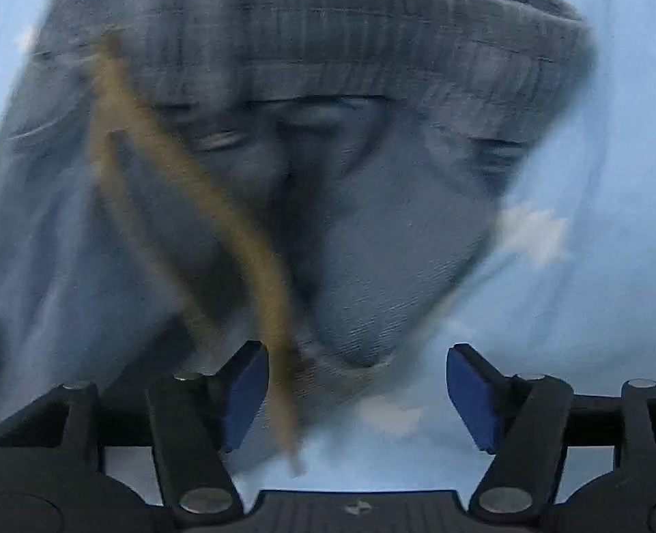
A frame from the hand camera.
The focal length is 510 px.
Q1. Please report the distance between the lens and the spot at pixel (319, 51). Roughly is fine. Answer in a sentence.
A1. Seen from the camera, the spot at pixel (319, 51) lies at a depth of 14 cm.

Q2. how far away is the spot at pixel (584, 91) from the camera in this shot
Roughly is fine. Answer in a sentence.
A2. Looking through the camera, the spot at pixel (584, 91) is about 16 cm away.

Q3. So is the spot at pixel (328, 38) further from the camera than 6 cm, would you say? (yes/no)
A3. Yes

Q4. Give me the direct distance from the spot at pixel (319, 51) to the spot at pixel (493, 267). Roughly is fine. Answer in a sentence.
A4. The spot at pixel (493, 267) lies at a distance from the spot at pixel (319, 51) of about 10 cm.

